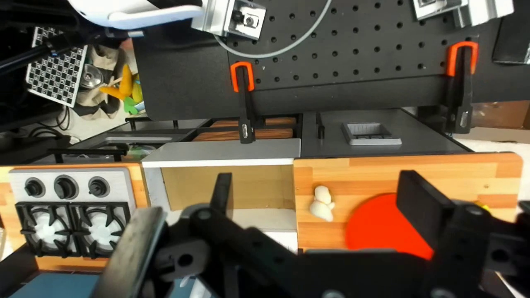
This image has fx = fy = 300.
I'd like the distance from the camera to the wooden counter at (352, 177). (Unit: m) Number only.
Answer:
0.587
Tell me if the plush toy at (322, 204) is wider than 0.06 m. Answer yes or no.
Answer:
No.
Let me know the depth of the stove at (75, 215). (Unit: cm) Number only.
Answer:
69.3
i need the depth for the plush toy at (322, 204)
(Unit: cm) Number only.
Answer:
59.8
